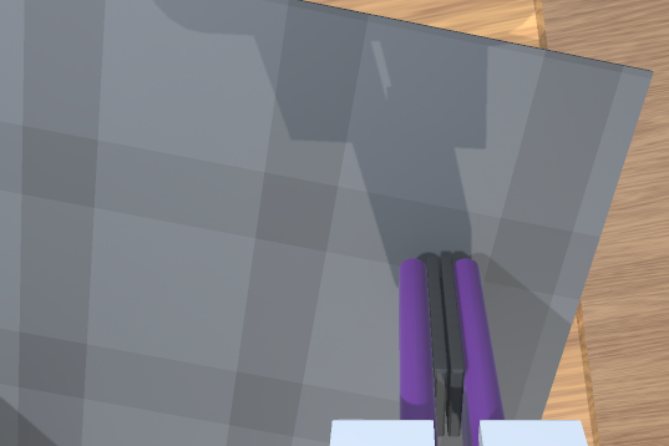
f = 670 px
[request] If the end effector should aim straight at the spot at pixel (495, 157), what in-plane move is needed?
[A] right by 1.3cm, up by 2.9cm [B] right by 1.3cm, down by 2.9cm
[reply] [A]
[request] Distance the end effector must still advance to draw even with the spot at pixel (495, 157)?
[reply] 0.9cm
